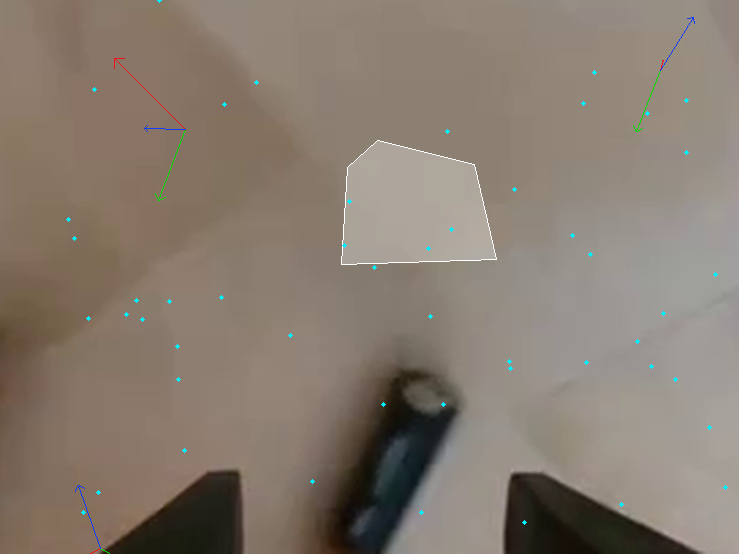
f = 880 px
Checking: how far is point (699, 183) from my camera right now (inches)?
4.4 in
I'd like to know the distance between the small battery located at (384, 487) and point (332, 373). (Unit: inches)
0.8 in
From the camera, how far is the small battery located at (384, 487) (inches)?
5.1 in
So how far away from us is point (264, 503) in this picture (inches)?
5.3 in
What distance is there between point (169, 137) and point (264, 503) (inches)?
2.4 in
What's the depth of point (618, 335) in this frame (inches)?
4.8 in
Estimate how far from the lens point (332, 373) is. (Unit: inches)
4.8 in
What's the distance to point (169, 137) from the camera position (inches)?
4.1 in
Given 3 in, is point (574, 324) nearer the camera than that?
No
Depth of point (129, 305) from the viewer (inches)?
4.5 in
